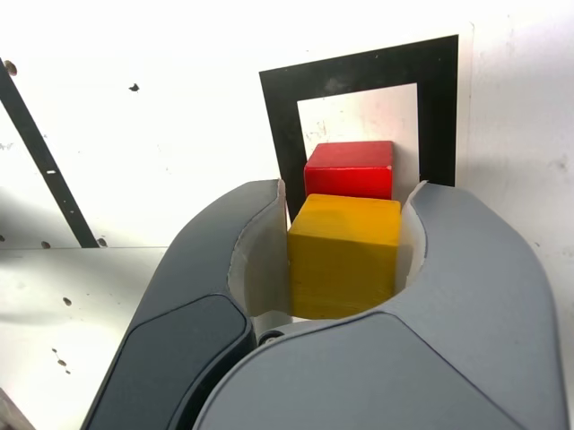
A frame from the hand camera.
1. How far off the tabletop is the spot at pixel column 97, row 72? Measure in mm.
It's 0 mm up.
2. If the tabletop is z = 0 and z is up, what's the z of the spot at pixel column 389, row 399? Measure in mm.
It's 158 mm up.
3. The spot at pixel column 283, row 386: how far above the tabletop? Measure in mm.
Its height is 158 mm.
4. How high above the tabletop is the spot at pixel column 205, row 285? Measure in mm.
It's 138 mm up.
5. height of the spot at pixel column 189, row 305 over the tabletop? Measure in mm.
It's 143 mm up.
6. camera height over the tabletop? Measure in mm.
The camera is at 191 mm.
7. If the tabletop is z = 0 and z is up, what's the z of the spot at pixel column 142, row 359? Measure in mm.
It's 157 mm up.
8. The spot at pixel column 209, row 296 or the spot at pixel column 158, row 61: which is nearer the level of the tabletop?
It's the spot at pixel column 158, row 61.
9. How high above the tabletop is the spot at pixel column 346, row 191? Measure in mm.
Its height is 42 mm.
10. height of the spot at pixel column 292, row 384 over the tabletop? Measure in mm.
Its height is 158 mm.
